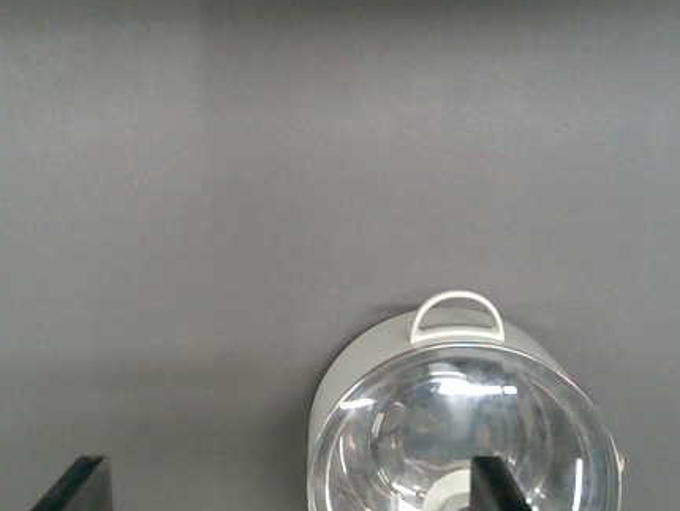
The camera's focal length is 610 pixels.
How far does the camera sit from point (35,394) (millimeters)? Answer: 592 millimeters
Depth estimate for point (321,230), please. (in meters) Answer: 0.578 meters
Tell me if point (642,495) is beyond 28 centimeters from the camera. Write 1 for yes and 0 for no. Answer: 1
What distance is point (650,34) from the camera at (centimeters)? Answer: 56.2 centimeters
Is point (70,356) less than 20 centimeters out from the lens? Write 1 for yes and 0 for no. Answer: 0
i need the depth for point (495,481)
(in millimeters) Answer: 134 millimeters
